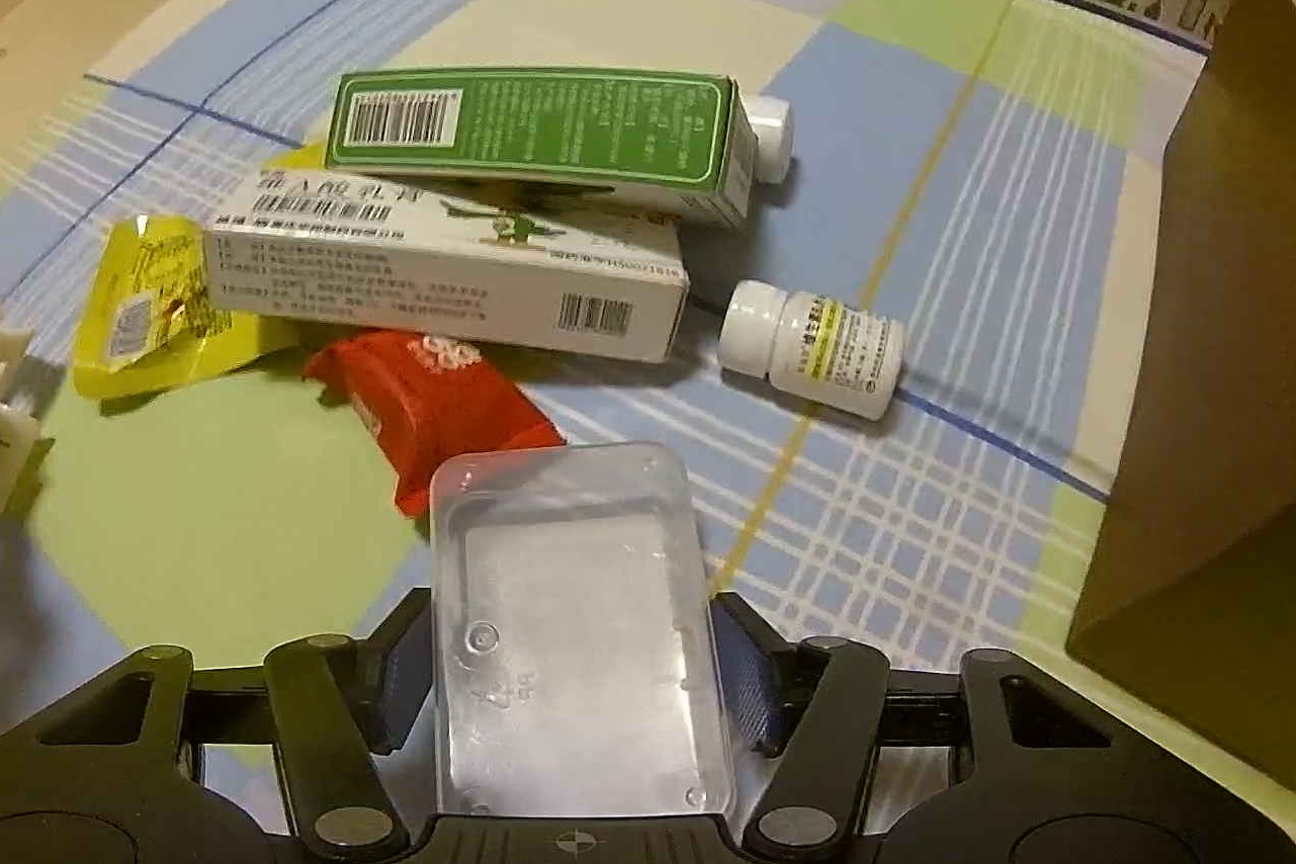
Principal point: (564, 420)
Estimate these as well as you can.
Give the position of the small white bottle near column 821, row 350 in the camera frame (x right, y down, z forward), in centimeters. (6.2, -2.0, 18.4)
